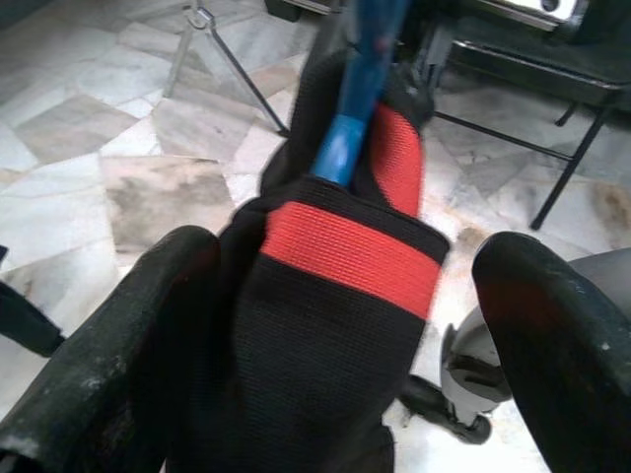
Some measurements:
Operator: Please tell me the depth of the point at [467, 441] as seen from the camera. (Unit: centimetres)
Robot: The depth is 74.2 cm.
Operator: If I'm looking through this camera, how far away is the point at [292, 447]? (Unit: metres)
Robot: 0.083 m or so.
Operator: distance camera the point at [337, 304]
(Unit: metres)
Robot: Around 0.084 m.
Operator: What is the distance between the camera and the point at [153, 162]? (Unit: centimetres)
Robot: The point at [153, 162] sits about 106.4 cm away.
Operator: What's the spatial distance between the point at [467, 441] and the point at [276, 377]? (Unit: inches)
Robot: 31.7 in or so.
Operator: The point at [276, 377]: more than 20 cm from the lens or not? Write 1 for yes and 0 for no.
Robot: 0
